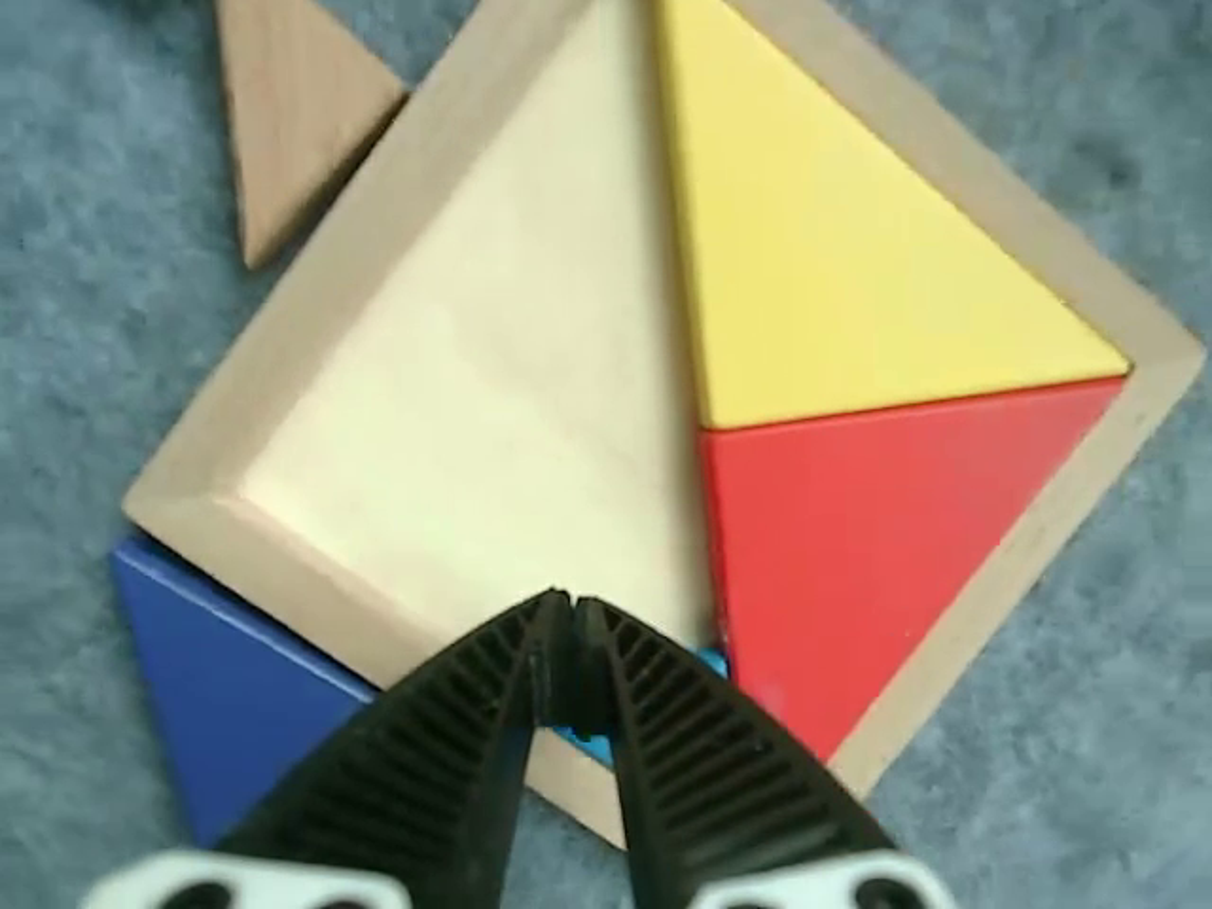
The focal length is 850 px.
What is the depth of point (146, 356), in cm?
13.1
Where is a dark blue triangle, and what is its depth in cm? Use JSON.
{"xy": [209, 665], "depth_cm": 12.7}
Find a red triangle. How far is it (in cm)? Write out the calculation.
Location: (873, 531)
Endpoints: (785, 422), (974, 571)
Span in the image = sqrt((974 - 785)^2 + (571 - 422)^2) = 241 px
Real span ≈ 4.0 cm
Distance = focal length * real span / span in the image = 850 * 4.0 / 241 = 14.1 cm
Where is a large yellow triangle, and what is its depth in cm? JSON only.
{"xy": [855, 247], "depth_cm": 12.8}
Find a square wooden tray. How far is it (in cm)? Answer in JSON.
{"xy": [190, 504], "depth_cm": 12.4}
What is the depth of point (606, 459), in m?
0.136
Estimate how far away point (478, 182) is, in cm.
12.8
